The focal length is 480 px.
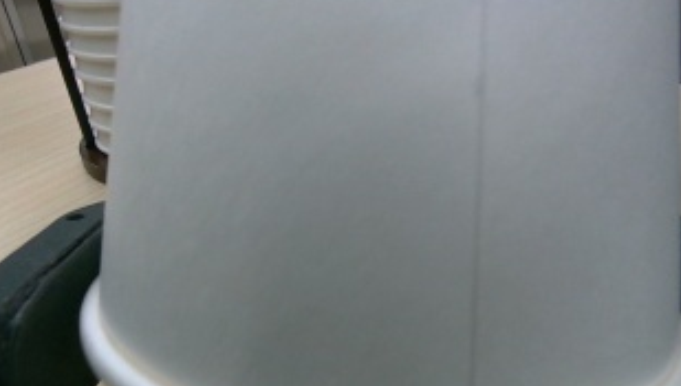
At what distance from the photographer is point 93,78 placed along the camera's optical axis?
0.849ft

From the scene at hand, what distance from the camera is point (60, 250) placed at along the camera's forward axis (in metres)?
0.069

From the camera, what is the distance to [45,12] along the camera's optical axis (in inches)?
9.89

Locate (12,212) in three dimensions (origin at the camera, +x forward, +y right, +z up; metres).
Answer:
(0.263, -0.186, -0.011)

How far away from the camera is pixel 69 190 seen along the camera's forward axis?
0.925ft

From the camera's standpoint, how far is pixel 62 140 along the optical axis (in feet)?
1.108

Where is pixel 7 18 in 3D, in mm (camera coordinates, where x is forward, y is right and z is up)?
(1408, -1026, 536)

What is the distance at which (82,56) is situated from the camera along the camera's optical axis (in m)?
0.253

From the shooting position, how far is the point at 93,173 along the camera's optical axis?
288mm

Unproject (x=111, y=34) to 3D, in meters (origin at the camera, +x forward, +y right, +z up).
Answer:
(0.240, -0.119, 0.082)

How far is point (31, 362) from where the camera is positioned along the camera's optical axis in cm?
6.0

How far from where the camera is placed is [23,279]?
0.207 feet
